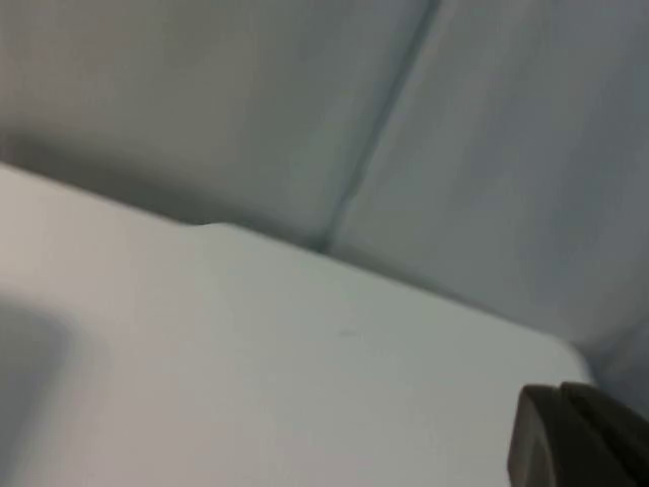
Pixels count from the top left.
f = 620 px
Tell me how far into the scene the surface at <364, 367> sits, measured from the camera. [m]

Roughly 0.643 metres from the viewpoint.

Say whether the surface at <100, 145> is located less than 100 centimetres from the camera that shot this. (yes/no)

yes

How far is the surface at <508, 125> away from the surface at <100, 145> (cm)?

Approximately 44.7 centimetres.

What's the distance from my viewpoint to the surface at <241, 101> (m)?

It's 0.654 metres away.

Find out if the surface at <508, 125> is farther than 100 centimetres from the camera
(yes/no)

no

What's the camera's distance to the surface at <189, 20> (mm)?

604 millimetres or so.

